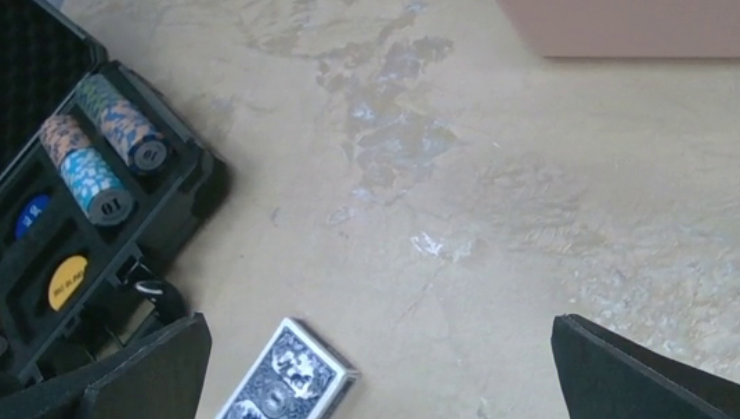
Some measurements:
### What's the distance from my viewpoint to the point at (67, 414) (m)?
Close to 0.083 m.

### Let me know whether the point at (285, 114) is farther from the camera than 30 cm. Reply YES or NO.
YES

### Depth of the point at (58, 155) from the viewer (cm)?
The point at (58, 155) sits about 54.2 cm away.

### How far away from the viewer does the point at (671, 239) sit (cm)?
The depth is 33.9 cm.

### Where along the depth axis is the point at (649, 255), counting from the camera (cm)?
Approximately 34.2 cm.

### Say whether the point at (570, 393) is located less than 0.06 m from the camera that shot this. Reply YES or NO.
NO

